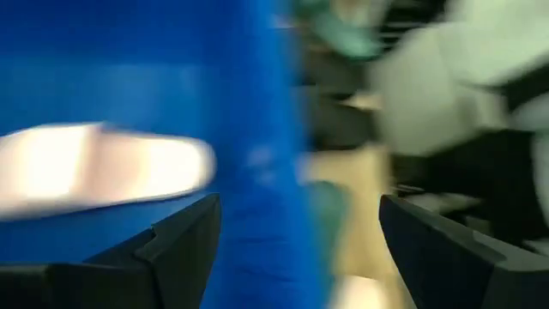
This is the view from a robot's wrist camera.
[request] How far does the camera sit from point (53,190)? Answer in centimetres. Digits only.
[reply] 27.9
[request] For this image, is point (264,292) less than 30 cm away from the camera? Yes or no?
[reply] Yes.
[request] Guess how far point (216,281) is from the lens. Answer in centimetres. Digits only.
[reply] 35.2
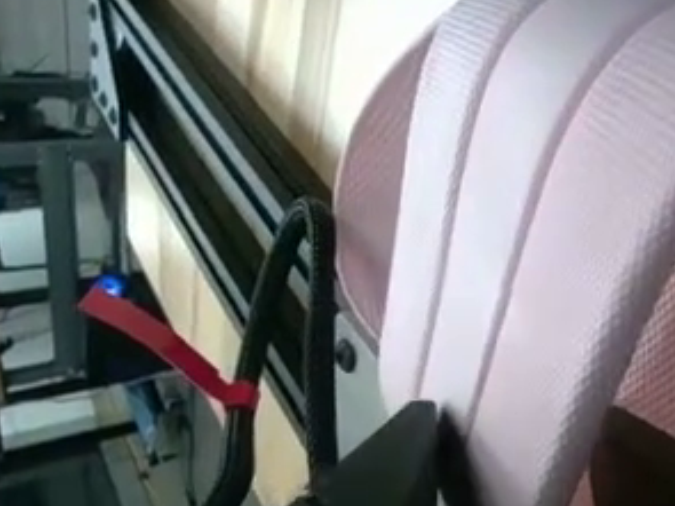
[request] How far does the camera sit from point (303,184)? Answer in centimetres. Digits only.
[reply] 26.4
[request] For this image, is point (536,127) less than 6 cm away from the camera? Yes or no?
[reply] No.
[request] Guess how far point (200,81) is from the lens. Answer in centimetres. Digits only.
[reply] 32.4
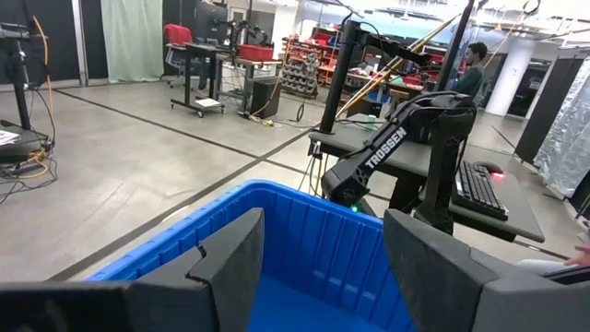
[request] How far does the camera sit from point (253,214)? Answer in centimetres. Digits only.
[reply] 9.8
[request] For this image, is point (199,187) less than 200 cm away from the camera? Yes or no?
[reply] No.
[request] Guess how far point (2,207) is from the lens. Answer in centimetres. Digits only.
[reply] 183.6
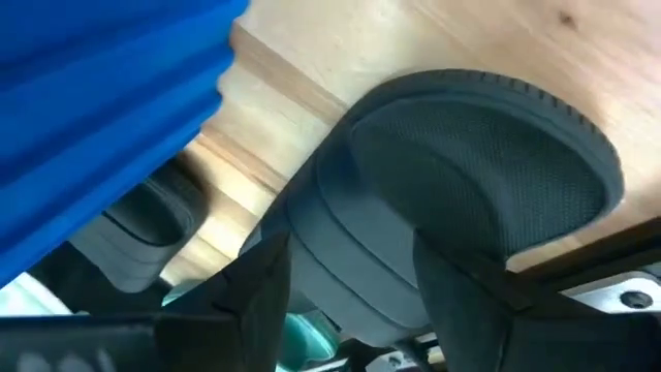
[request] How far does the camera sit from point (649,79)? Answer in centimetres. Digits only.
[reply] 10.5
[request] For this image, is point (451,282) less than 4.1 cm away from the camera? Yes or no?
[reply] No.
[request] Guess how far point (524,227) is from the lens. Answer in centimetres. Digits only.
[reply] 12.7
